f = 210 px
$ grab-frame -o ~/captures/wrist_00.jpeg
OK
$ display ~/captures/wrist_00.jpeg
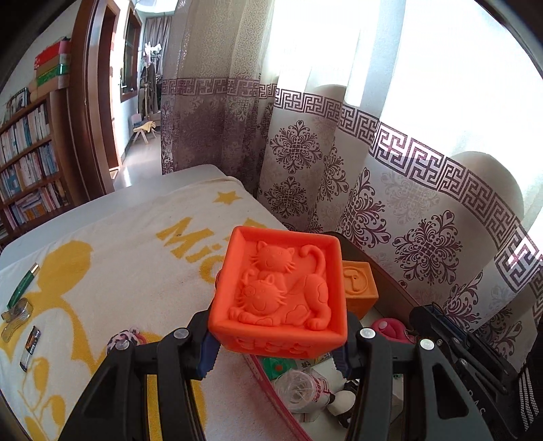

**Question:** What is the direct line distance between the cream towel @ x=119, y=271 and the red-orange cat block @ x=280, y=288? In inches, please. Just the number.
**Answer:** 11.5

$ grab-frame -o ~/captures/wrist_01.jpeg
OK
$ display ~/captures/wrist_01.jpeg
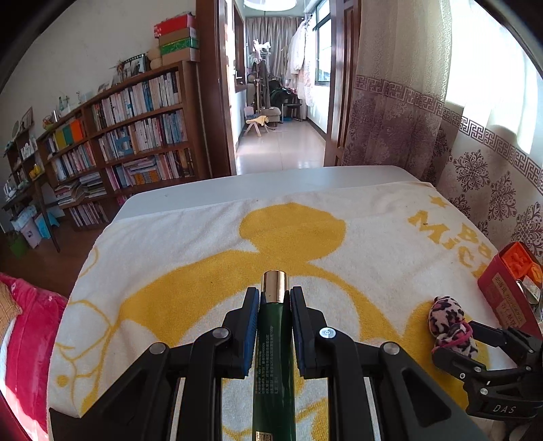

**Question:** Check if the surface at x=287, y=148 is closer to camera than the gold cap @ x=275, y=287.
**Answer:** no

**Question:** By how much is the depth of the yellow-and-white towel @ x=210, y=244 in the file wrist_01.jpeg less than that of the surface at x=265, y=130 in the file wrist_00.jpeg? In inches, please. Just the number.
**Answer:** 12.7

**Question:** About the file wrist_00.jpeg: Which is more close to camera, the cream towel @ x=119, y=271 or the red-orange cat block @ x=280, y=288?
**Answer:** red-orange cat block

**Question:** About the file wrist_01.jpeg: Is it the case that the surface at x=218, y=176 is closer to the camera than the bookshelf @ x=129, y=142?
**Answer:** no

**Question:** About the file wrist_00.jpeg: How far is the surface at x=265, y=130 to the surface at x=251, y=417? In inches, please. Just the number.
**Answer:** 27.5

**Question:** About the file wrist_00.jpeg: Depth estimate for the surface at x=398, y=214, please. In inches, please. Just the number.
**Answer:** 9.5

